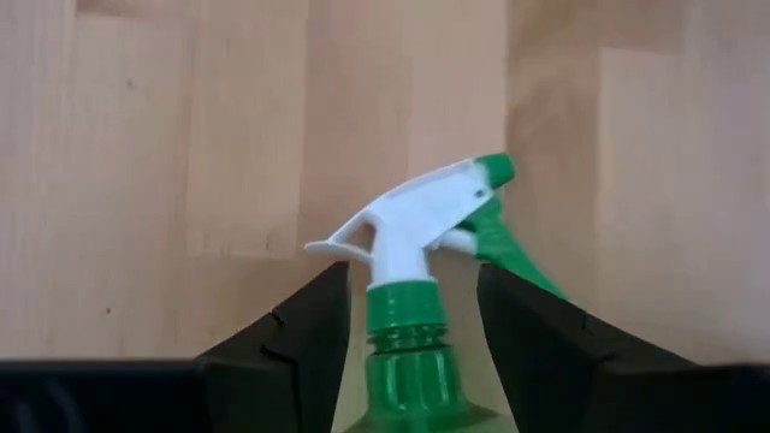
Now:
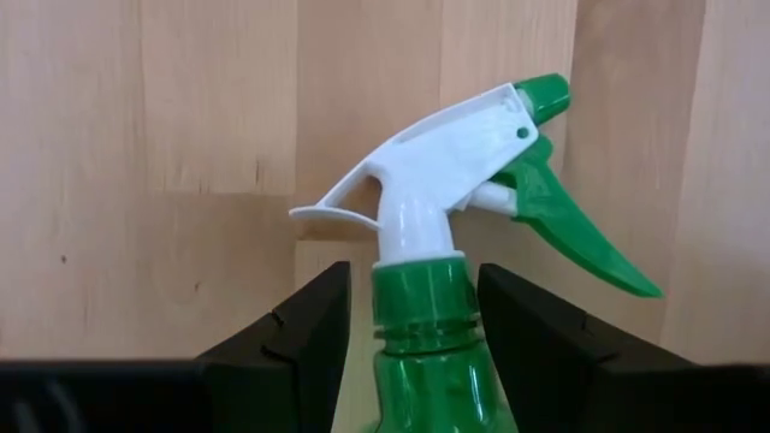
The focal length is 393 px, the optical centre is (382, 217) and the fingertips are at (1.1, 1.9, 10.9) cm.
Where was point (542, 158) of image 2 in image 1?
[494, 212]
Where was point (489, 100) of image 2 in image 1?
[455, 170]
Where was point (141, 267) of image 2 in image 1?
[169, 316]
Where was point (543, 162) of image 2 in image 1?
[495, 215]
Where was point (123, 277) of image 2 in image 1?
[153, 324]
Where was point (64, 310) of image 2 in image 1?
[102, 353]
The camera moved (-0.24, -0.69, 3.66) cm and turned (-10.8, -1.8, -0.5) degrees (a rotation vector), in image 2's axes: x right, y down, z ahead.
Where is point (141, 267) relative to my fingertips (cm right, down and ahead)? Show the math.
Match in image 1: (169, 316)
Lens distortion: small
Without the rotation = (169, 316) rotated by (10.8, 1.8, 0.5) degrees = (190, 237)
Parallax in x = 190 - 141 = 49 px
Pixels from centre = 190 - 382 = -192 px
Depth = (focal length · move right - pixels from centre · move ahead) / parallax = (393 · (-0.24) - (-192) · 3.66) / 49 = (-94.32 - (-702.72)) / 49 = 608.4 / 49 = 12.4 cm
Right of the camera = (x - centre x) · depth / focal length = (141 - 382) · 12.4 / 393 = -7.6 cm
Down from the camera = (y - centre y) · depth / focal length = (267 - 217) · 12.4 / 393 = 1.6 cm
Offset = (right, down, depth) - fingertips = (-7.6, 1.6, 12.4) - (1.1, 1.9, 10.9) = (-8.7, -0.3, 1.5) cm
Between the fingers? no
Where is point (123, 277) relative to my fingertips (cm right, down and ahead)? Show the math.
Match in image 1: (153, 324)
Lens distortion: small
Without the rotation = (153, 324) rotated by (10.8, 1.8, 0.5) degrees = (176, 244)
Parallax in x = 176 - 123 = 53 px
Pixels from centre = 176 - 382 = -206 px
Depth = (focal length · move right - pixels from centre · move ahead) / parallax = (393 · (-0.24) - (-206) · 3.66) / 53 = (-94.32 - (-753.96)) / 53 = 659.64 / 53 = 12.4 cm
Right of the camera ≈ -8.3 cm
Down from the camera ≈ 1.9 cm
Offset = (right, down, depth) - fingertips = (-8.3, 1.9, 12.4) - (1.1, 1.9, 10.9) = (-9.4, 0.0, 1.5) cm
Between the fingers? no
